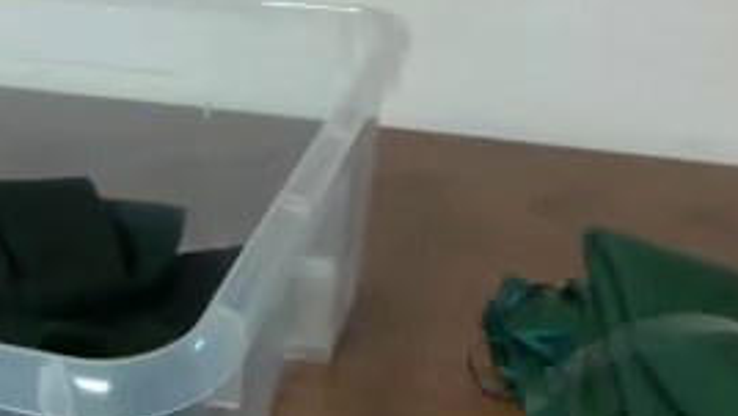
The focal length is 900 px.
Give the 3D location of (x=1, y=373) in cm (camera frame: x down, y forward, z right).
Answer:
(3.3, 17.7, -7.4)

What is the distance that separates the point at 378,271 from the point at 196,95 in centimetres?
12.9

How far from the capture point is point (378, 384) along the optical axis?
1.267 feet

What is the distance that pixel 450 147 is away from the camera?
611mm

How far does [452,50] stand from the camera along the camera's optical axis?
608mm

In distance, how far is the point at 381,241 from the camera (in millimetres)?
497

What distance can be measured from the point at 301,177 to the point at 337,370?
158 mm

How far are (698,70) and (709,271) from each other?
0.235m

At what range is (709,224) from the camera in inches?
20.75

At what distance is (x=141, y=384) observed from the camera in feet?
0.578

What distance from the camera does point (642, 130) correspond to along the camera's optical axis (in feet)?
1.991

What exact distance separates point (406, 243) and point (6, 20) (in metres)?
0.236

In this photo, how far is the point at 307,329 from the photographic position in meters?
0.395

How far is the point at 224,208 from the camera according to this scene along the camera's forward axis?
451 millimetres

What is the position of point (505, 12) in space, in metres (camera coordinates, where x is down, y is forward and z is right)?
(-0.127, 0.590, 0.088)

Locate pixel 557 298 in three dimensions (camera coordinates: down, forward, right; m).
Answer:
(0.039, 0.382, 0.080)

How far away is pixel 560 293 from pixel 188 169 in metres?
0.192

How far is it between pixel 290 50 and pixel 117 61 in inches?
3.53
